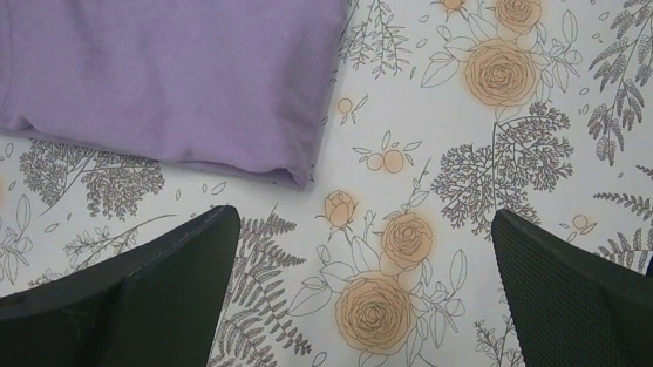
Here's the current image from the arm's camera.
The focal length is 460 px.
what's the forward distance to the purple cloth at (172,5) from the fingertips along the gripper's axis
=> Roughly 15.5 centimeters ahead of the tips.
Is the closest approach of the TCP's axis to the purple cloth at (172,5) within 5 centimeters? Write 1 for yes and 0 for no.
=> 0
